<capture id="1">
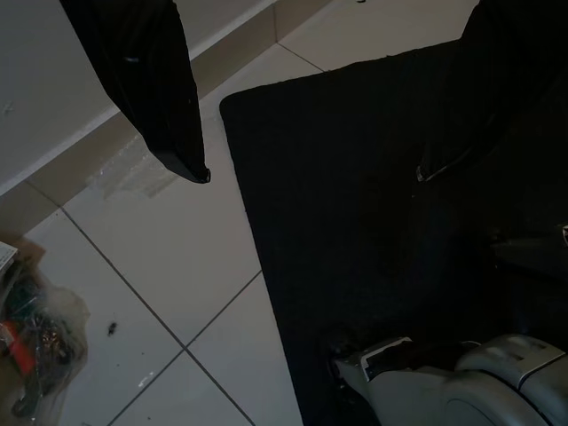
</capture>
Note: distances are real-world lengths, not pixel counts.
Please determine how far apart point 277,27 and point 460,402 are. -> They're about 736 millimeters apart.
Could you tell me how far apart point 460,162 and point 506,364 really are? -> 187 millimeters
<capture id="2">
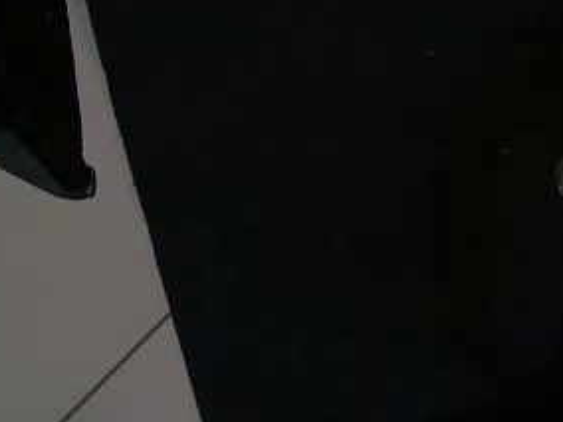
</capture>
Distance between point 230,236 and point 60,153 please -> Roughly 523 millimeters in a straight line.
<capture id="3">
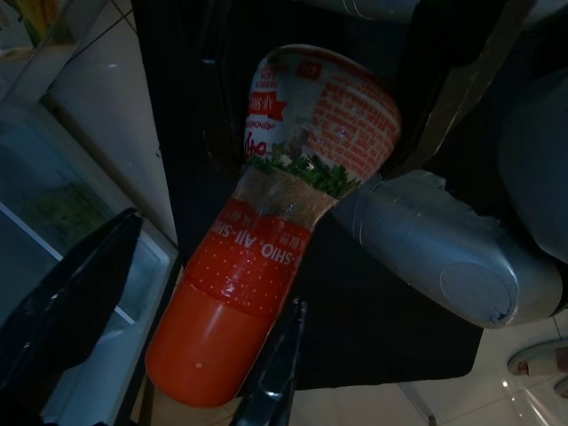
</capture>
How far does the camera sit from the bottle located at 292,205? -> Approximately 78 millimeters.
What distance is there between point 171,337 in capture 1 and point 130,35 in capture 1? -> Straight line: 542 millimeters.
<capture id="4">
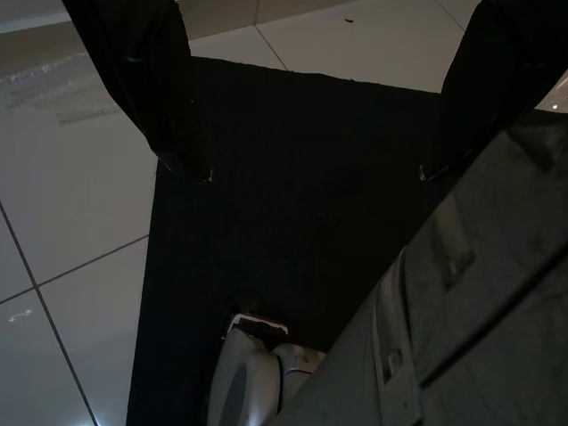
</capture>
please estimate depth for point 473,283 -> 66 millimeters from the camera.
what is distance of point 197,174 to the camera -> Estimated at 101 millimeters.
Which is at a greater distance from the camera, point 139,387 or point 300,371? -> The more distant is point 139,387.
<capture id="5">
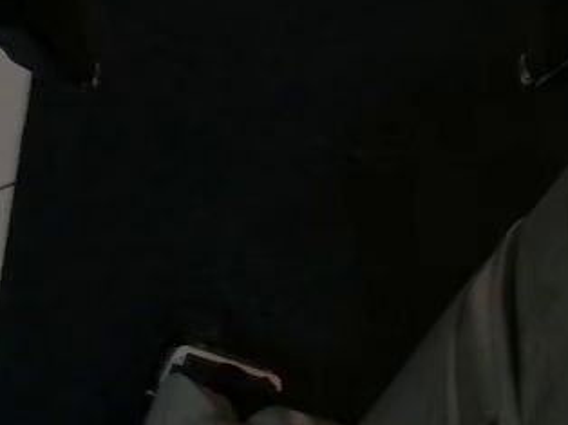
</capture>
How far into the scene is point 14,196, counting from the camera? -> Around 626 millimeters.
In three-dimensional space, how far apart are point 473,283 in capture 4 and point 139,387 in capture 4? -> 604 millimeters
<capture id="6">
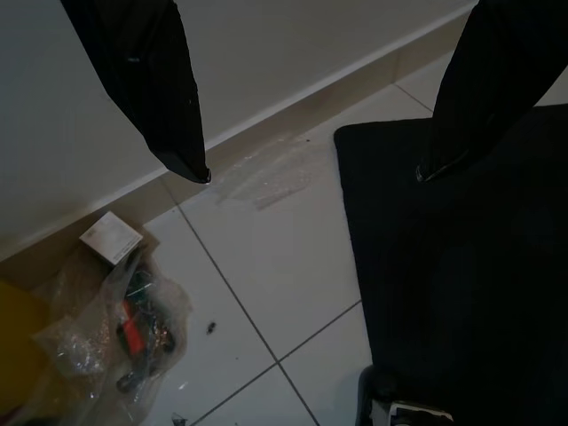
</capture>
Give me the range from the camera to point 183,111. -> About 87 millimeters.
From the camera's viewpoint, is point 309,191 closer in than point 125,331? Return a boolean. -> False
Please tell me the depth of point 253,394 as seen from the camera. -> Somewhere near 595 millimeters.
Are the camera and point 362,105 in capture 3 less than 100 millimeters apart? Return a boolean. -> True
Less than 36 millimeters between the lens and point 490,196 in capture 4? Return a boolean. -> False
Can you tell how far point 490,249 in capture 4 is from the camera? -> Somewhere near 65 millimeters.
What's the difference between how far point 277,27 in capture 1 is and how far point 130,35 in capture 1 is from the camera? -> Around 689 millimeters, I think.
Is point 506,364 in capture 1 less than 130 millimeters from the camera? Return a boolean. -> False
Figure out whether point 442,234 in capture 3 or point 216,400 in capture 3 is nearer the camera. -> The closer one is point 216,400 in capture 3.
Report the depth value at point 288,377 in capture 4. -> Estimated at 322 millimeters.
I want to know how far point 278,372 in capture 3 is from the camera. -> I'd estimate 72 millimeters.
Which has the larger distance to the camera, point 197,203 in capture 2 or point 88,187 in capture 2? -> I'd go with point 197,203 in capture 2.
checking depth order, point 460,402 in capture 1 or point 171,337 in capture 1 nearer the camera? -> It looks like point 460,402 in capture 1 is nearer.
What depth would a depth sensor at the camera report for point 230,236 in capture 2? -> Somewhere near 619 millimeters.
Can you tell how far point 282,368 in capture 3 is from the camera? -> Roughly 73 millimeters.
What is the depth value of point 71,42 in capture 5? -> The depth is 95 millimeters.
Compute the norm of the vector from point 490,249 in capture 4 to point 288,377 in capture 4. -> About 294 millimeters apart.
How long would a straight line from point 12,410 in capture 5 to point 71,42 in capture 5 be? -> 557 millimeters
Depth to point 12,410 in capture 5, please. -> Somewhere near 588 millimeters.
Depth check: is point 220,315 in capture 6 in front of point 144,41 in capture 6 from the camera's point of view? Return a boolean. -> False
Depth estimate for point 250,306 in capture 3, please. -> Around 76 millimeters.
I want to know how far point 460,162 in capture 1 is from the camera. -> Somewhere near 92 millimeters.
